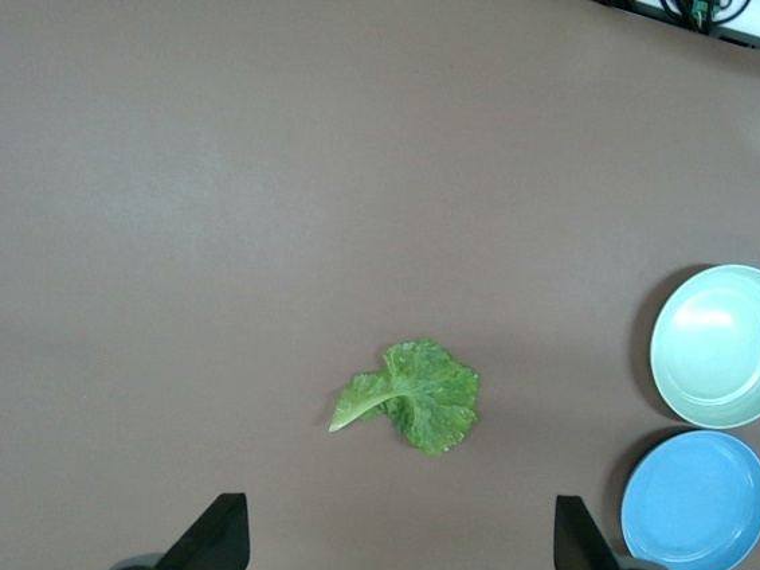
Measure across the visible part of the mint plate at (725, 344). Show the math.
Real size ~ 20.0 cm
Opposite edges: (726, 265), (726, 428)
Apparent size = 428 - 265 = 163 px
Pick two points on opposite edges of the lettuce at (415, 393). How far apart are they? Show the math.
Real size ~ 14.4 cm
Opposite edges: (353, 379), (476, 408)
Apparent size = sqrt((476 - 353)**2 + (408 - 379)**2) = 126 px
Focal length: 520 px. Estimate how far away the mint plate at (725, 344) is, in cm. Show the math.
Depth = focal length * real size / apparent size = 520 * 20.0 / 163 = 63.8 cm
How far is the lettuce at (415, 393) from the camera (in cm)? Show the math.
Depth = focal length * real size / apparent size = 520 * 14.4 / 126 = 59.4 cm
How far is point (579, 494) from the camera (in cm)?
64.4
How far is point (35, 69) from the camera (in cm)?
51.6
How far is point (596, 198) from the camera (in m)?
0.606
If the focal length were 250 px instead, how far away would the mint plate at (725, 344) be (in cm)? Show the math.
Depth = focal length * real size / apparent size = 250 * 20.0 / 163 = 30.7 cm
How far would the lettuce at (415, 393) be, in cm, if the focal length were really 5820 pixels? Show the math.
Depth = focal length * real size / apparent size = 5820 * 14.4 / 126 = 665.1 cm
